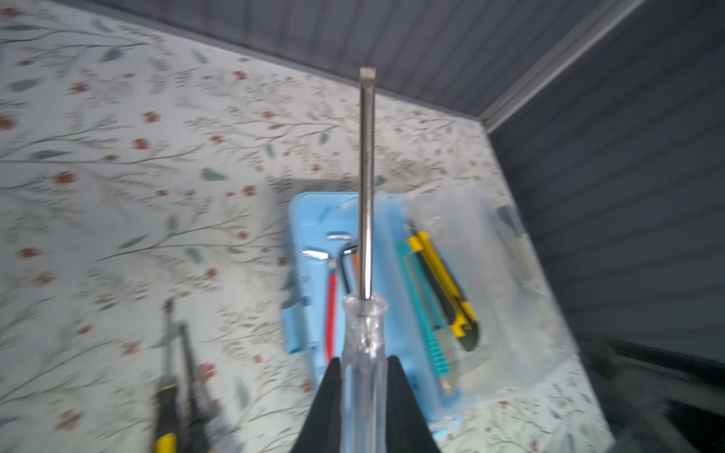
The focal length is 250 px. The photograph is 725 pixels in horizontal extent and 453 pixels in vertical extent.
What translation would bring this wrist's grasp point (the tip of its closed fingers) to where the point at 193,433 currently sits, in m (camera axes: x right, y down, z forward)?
(-0.146, 0.117, 0.127)

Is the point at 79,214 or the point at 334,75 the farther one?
the point at 334,75

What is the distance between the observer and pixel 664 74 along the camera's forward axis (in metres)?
0.461

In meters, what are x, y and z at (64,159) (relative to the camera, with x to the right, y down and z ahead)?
(-0.311, -0.066, 0.264)

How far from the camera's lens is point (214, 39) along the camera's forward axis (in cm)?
41.1

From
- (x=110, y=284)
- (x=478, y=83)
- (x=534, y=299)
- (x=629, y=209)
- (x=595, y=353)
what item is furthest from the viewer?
(x=478, y=83)

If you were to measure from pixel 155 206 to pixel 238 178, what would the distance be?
9.6cm

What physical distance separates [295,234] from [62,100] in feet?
0.978

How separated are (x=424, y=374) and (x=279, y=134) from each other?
1.202 feet

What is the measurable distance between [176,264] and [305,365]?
17.6 cm

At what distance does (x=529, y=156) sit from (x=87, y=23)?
2.845 feet

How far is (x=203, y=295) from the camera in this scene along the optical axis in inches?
10.80

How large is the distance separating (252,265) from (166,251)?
0.288ft

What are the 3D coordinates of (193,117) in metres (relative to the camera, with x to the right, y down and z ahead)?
(-0.230, -0.139, 0.344)

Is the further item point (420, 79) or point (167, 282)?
point (420, 79)

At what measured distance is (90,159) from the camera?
0.900ft

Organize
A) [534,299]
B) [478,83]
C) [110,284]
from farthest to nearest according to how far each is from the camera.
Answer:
[478,83], [534,299], [110,284]

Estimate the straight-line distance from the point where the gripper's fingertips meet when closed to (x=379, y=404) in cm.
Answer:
2.4

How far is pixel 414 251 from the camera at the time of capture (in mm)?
318

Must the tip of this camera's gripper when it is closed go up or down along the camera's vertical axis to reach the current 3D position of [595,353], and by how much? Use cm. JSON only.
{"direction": "down", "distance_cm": 4.1}

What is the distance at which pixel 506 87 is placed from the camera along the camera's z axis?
672 millimetres

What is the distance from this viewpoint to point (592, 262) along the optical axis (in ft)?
1.818

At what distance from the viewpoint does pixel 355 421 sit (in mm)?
66

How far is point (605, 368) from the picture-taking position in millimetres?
191

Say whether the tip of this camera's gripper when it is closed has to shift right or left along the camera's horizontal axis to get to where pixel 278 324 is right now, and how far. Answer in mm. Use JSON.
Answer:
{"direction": "left", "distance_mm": 98}

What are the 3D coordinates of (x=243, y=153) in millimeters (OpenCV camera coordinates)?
(-168, -97, 357)

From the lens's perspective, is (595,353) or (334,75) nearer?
(595,353)
